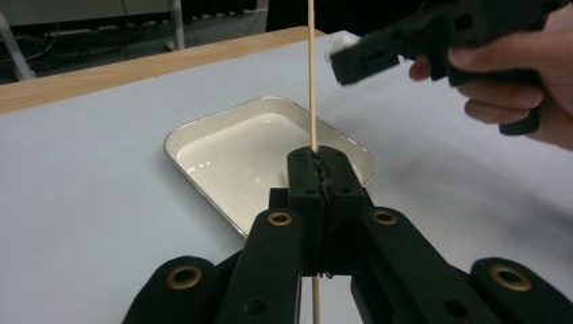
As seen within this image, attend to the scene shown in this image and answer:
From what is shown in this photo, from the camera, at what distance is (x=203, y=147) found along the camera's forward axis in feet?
0.915

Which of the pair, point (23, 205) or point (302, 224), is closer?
point (302, 224)

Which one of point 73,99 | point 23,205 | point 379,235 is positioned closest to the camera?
point 379,235

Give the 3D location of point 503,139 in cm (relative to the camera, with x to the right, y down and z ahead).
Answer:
(27.5, -2.9, 36.9)

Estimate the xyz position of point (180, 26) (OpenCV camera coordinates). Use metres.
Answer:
(-0.610, -0.783, 1.677)

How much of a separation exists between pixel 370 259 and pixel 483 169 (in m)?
0.322

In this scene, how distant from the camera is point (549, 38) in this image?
0.533ft

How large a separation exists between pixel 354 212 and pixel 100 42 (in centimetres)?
215.4

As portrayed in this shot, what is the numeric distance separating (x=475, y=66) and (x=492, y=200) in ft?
0.553

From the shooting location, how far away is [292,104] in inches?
12.85

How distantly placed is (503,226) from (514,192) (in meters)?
0.059

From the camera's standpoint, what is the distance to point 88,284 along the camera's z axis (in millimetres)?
178

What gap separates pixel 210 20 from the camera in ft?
7.454

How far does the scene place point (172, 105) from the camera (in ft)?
1.066

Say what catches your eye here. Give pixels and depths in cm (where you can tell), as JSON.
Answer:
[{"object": "thin wooden skewer", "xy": [311, 74]}, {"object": "tray", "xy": [203, 132], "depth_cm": 28.6}]

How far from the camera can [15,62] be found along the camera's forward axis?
4.227 ft

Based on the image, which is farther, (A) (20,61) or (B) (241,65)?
(A) (20,61)

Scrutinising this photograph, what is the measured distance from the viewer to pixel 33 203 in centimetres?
21.3
